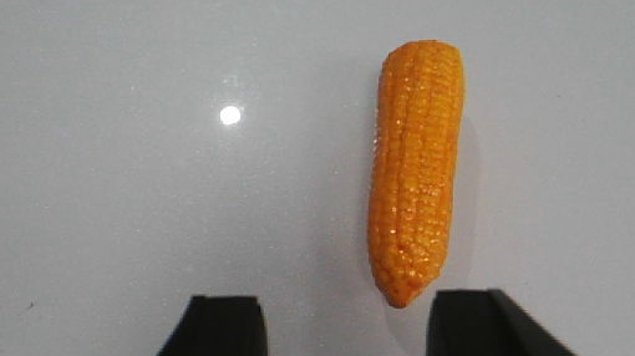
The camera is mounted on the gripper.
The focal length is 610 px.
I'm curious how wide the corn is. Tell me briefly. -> Around 0.037 m, I'd say.
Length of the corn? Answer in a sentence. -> I'd guess 0.132 m.
